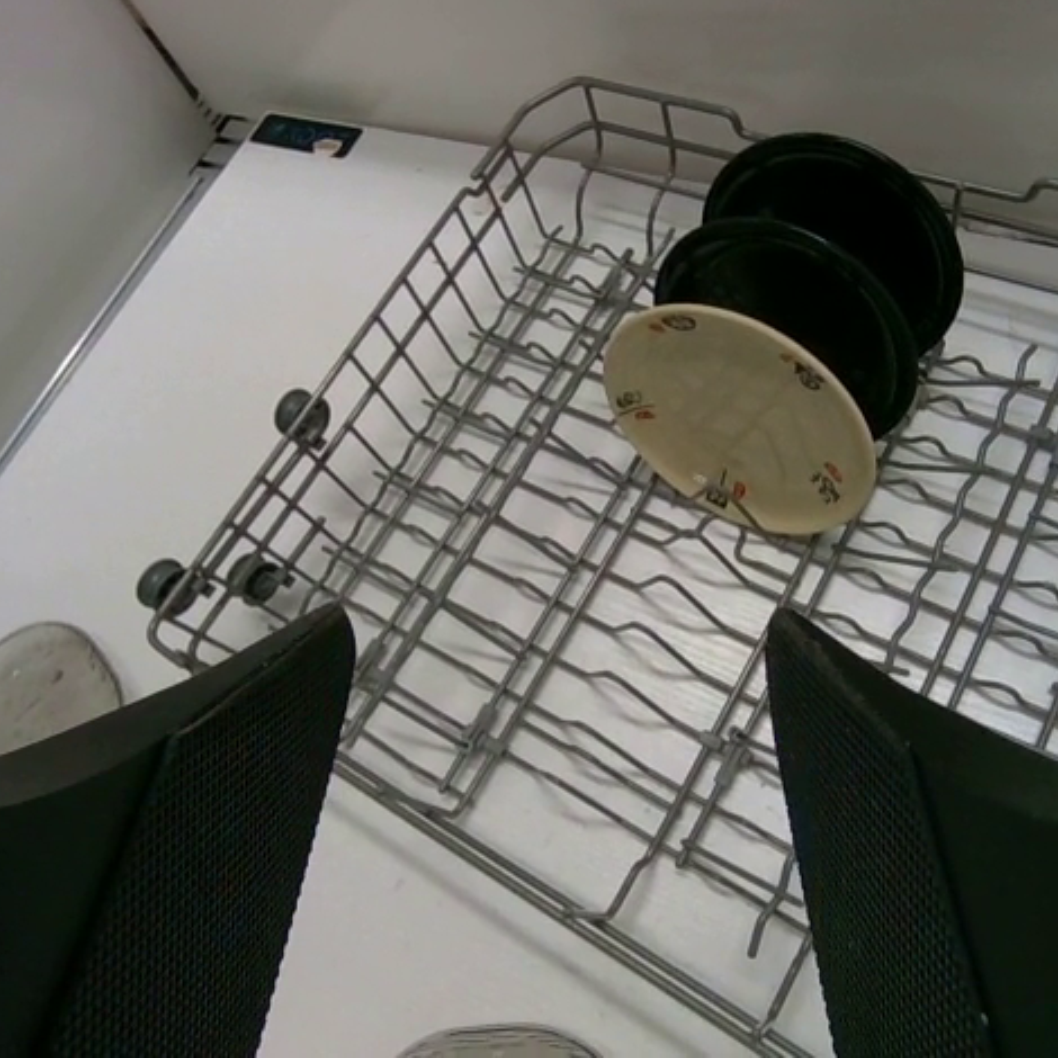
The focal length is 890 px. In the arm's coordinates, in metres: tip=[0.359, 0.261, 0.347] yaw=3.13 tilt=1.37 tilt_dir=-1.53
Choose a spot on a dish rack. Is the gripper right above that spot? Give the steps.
Dish rack: at (557, 710)
Where the gripper would land: (744, 862)
Gap right in the picture ≈ -0.098 m
Gap up in the picture ≈ 0.081 m
Picture right, in the arm's axes = (cos(yaw), sin(yaw)) = (cos(3.13), sin(3.13)) = (-1.000, 0.012)
Picture up, in the arm's axes = (-sin(yaw), cos(yaw)) = (-0.012, -1.000)
Move = gap right * picture right + gap up * picture up = -0.098 * (-1.000, 0.012) + 0.081 * (-0.012, -1.000) = (0.097, -0.082) m
New position = tip + move = (0.359, 0.261) + (0.097, -0.082) = (0.456, 0.179) m
Distance to move = sqrt(0.097^2 + (-0.082)^2) = 0.127 m
Lined up (within 0.02 m)? 0.127 >= 0.02, so no
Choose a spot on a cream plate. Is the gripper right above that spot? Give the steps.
Cream plate: at (721, 404)
Where the gripper would land: (744, 862)
Gap right in the picture ≈ 0.010 m, ignoring height (the point only appears left of the landing spot because of the viewpoint)
Gap up in the picture ≈ 0.215 m
Picture right, in the arm's axes = (cos(yaw), sin(yaw)) = (cos(3.13), sin(3.13)) = (-1.000, 0.012)
Picture up, in the arm's axes = (-sin(yaw), cos(yaw)) = (-0.012, -1.000)
Move = gap right * picture right + gap up * picture up = 0.010 * (-1.000, 0.012) + 0.215 * (-0.012, -1.000) = (-0.013, -0.215) m
New position = tip + move = (0.359, 0.261) + (-0.013, -0.215) = (0.346, 0.046) m
Distance to move = sqrt((-0.013)^2 + (-0.215)^2) = 0.215 m
Lined up (within 0.02 m)? 0.215 >= 0.02, so no
